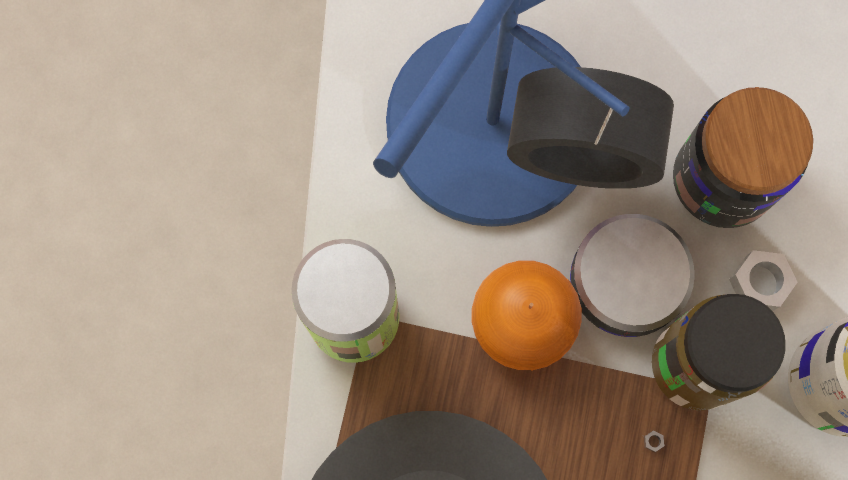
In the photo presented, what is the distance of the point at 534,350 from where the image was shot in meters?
0.862

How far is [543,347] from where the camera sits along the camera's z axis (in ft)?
2.827

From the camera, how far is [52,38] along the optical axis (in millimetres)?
1663

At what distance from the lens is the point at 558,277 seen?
2.870 feet

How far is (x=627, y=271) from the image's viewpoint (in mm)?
902

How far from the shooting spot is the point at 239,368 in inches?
61.92

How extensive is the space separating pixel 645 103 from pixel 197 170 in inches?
36.30

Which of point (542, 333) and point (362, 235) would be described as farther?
point (362, 235)

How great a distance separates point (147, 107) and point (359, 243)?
0.901 m

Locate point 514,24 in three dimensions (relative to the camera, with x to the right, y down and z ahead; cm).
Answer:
(5.3, -12.7, 75.5)

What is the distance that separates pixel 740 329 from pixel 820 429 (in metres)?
0.153

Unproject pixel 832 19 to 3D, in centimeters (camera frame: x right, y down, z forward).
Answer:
(31.2, -16.8, 97.8)

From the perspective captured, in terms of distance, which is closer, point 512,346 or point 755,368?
point 755,368

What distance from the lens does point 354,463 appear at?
0.892 m

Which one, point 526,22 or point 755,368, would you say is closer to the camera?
point 755,368

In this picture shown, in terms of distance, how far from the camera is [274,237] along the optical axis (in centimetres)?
160.7

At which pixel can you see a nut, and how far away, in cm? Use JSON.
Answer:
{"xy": [774, 267], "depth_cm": 92.4}

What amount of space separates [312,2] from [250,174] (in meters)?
0.244
